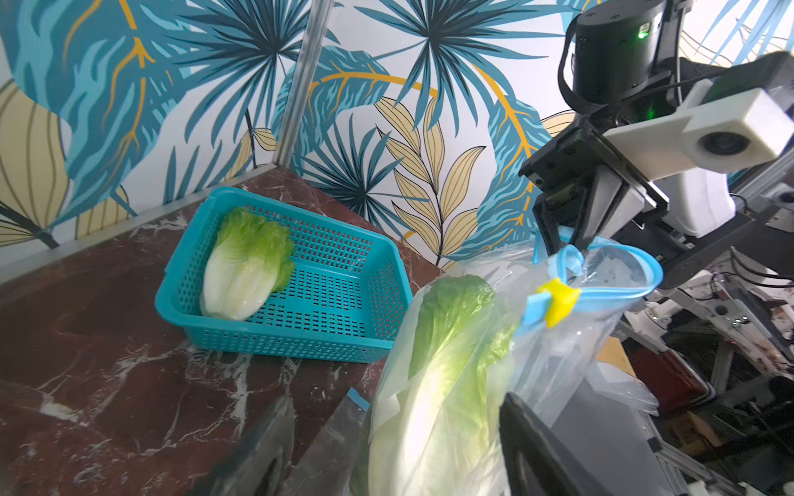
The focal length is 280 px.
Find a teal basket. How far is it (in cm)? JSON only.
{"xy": [335, 317], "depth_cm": 52.6}
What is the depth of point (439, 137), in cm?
73.4
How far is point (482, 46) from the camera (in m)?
0.628
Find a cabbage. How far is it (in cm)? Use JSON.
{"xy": [249, 269], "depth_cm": 40.4}
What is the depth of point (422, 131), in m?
0.737
